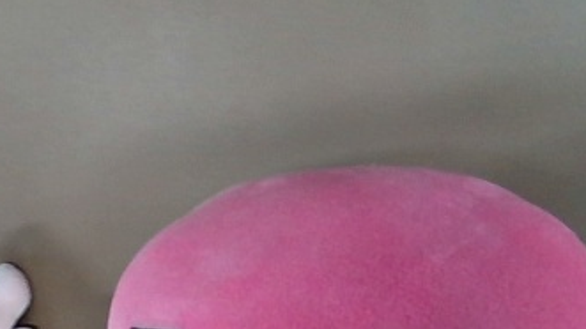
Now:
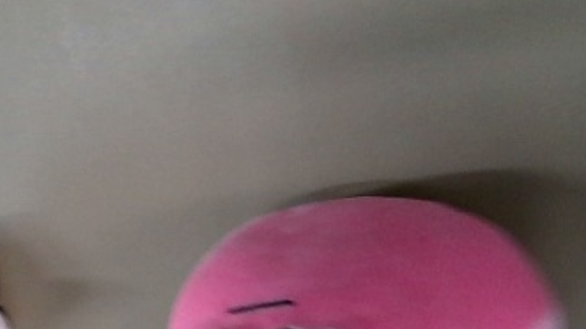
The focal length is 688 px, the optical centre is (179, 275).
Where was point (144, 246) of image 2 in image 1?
hidden
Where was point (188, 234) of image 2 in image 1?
hidden
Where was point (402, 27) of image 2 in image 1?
[569, 15]
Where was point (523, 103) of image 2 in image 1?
out of view
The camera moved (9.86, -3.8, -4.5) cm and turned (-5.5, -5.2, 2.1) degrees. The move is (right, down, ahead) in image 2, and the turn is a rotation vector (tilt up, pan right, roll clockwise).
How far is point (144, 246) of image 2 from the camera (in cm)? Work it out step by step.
In image 1: hidden, so can't triangulate
Depth by eye ≈ 50.3 cm
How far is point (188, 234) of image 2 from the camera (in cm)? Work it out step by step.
In image 1: hidden, so can't triangulate
Depth by eye ≈ 47.3 cm
